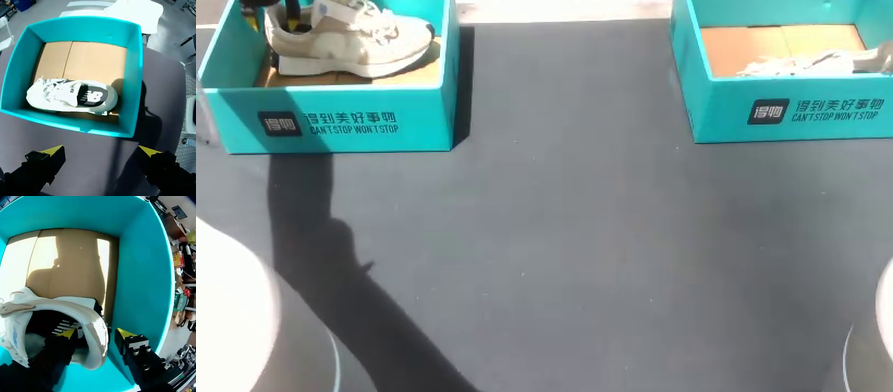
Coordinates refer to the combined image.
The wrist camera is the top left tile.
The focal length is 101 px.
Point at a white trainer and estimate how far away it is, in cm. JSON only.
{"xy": [70, 95], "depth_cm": 21.3}
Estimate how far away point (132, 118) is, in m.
0.20
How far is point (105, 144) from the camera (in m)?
0.33
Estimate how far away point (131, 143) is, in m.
0.34
